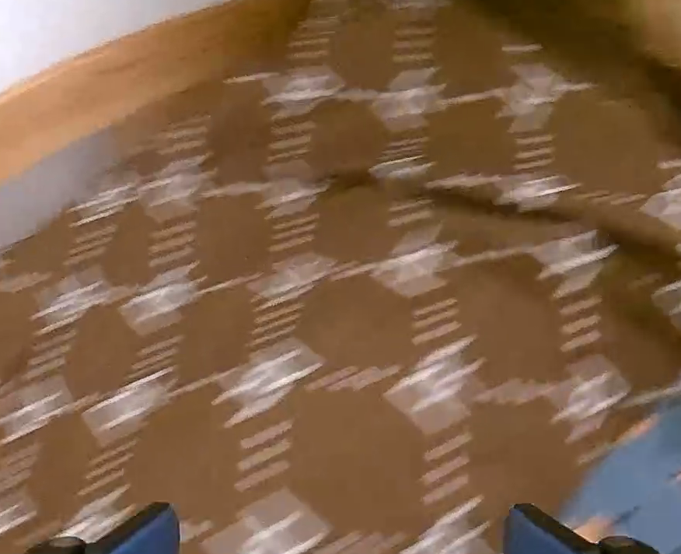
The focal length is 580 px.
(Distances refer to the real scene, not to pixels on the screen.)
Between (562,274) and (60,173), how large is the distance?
34.2 centimetres

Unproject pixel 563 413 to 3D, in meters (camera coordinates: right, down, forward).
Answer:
(0.100, 0.059, 0.241)

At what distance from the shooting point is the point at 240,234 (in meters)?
0.34

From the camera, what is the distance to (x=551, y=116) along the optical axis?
0.30 meters

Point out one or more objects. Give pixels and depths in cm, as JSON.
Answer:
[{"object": "bedspread", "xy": [303, 330], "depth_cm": 27.6}]

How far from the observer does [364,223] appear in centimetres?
31.2

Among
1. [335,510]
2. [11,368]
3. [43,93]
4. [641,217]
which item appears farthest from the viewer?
[43,93]

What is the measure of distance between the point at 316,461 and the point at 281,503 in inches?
0.92

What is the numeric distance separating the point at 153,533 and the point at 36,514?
161mm

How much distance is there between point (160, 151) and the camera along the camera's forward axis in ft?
1.18

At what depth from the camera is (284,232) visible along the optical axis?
0.33m

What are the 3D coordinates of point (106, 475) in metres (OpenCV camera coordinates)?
(-0.105, 0.085, 0.231)

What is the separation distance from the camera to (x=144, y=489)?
0.728 ft

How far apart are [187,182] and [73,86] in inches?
4.87

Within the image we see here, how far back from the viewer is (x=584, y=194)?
267mm

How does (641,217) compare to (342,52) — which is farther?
(342,52)

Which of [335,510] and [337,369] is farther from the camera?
[337,369]

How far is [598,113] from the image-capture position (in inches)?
12.31
